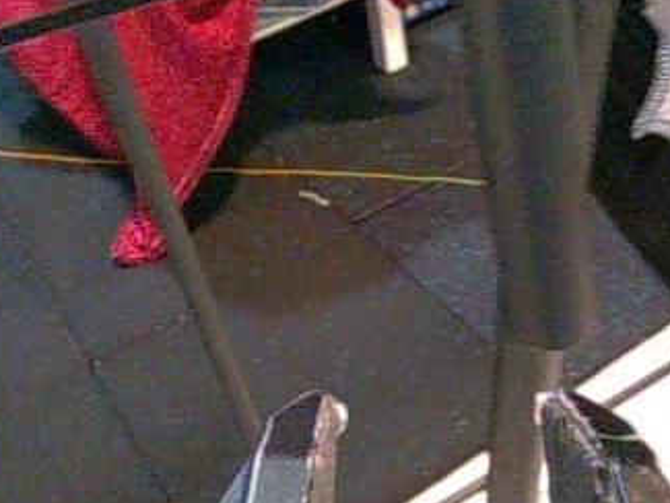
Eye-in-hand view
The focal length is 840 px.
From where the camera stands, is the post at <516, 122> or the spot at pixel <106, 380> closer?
the post at <516, 122>
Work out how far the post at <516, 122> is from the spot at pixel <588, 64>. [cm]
2.0 centimeters
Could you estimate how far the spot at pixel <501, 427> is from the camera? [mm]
239 millimeters
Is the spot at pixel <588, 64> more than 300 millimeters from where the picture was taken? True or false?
false
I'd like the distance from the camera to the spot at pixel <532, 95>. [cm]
15.2 centimeters
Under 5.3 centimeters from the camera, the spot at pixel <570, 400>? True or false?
false
